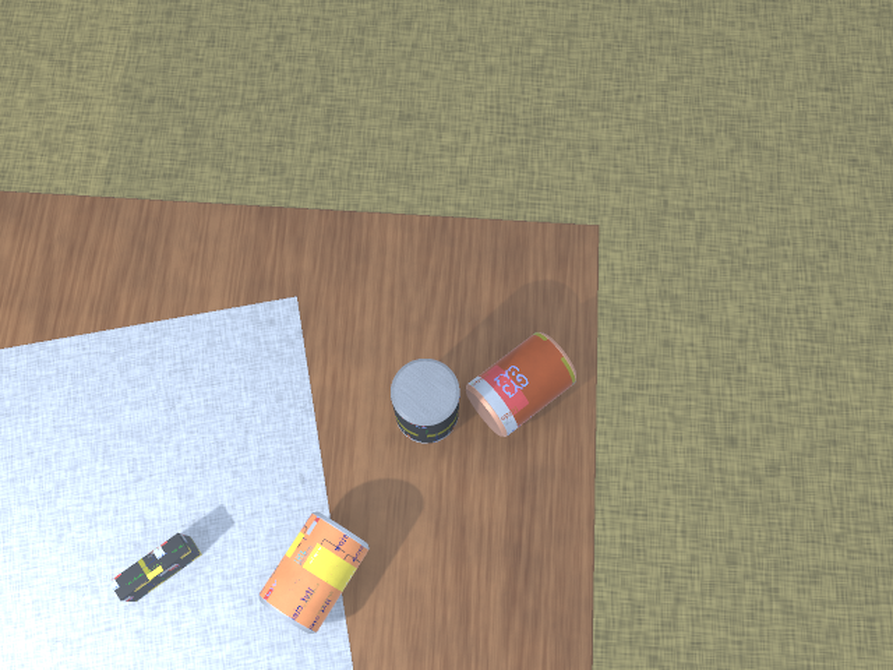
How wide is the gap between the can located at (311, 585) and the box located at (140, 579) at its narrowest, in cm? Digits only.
8.6
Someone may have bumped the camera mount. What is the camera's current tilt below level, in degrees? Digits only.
73
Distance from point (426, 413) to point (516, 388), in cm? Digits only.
11.2
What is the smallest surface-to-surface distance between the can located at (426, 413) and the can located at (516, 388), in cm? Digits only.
1.1
